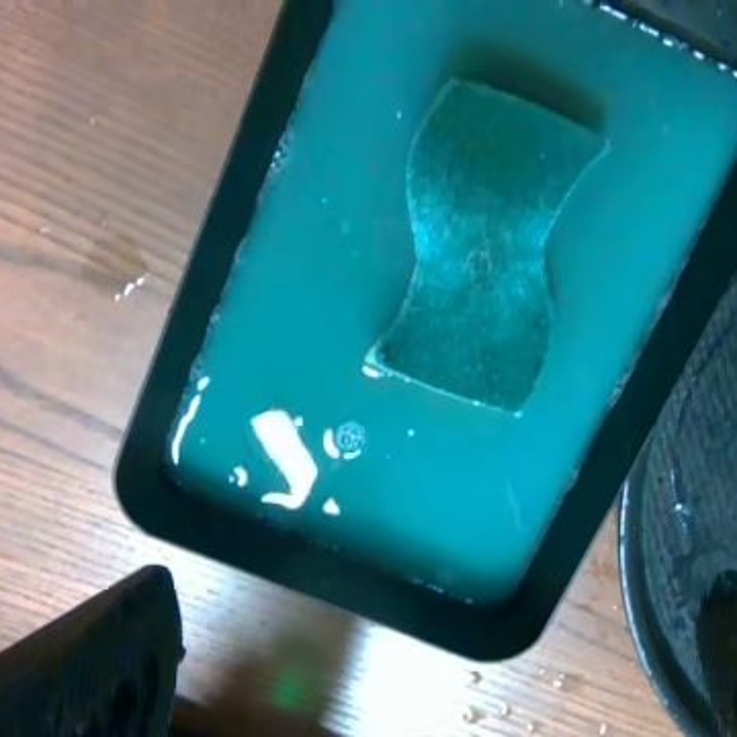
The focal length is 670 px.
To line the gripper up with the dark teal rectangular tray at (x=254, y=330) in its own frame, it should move 7.9 cm left and 3.8 cm down.
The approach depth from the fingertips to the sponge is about 17.9 cm.
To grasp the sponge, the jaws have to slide right.
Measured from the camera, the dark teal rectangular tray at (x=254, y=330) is 28.4 cm away.
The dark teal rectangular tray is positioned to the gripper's left.
